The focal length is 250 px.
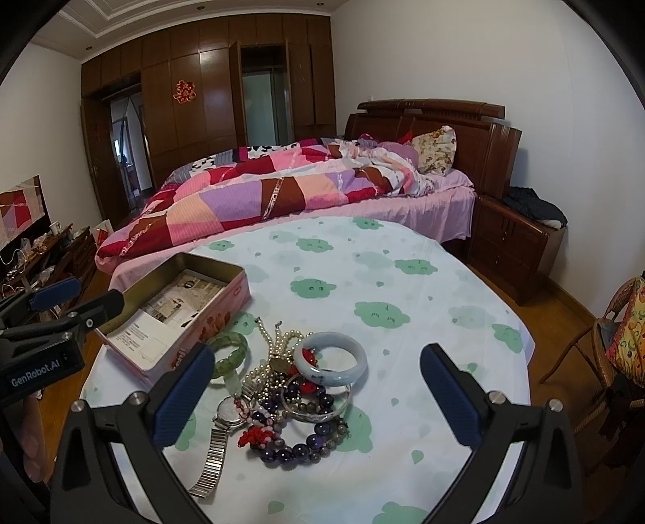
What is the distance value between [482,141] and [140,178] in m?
5.30

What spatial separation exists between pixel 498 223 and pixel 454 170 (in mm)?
462

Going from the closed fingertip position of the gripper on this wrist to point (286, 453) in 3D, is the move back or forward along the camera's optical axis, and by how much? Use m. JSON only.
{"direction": "forward", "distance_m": 0.029}

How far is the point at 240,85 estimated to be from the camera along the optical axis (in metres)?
2.22

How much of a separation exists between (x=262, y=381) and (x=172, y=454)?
122 millimetres

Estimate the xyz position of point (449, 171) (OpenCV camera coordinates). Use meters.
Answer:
(0.864, -0.663, 1.314)

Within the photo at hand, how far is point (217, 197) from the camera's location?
90.3 cm

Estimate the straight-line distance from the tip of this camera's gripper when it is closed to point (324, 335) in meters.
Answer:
0.14

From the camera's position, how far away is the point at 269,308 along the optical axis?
13.02 inches

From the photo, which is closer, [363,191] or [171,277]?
[171,277]

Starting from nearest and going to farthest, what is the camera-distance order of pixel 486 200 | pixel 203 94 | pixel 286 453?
pixel 286 453 < pixel 486 200 < pixel 203 94

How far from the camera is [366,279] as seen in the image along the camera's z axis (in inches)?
14.31

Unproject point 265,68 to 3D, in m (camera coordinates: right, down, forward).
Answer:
(-0.760, -3.181, 2.747)

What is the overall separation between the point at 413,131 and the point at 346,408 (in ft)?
6.79

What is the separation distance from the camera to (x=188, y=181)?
1095 mm

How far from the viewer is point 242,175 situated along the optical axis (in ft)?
3.60

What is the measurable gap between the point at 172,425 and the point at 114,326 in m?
0.32

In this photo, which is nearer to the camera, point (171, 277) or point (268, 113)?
point (171, 277)

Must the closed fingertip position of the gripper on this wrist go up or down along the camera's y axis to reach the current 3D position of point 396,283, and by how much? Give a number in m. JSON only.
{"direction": "up", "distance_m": 0.024}

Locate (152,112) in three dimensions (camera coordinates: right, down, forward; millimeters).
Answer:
(-2071, -2074, 2119)

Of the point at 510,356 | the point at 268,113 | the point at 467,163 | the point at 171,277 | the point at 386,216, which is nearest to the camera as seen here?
the point at 510,356

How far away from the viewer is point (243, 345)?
25.5cm

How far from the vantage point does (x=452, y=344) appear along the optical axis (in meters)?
0.25

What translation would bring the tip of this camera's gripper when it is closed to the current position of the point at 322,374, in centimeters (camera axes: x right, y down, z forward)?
(0.6, 5.3, 8.0)

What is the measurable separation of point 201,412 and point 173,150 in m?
3.41

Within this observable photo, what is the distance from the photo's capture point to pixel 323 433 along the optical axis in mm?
176

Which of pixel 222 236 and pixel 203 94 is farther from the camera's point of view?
pixel 203 94
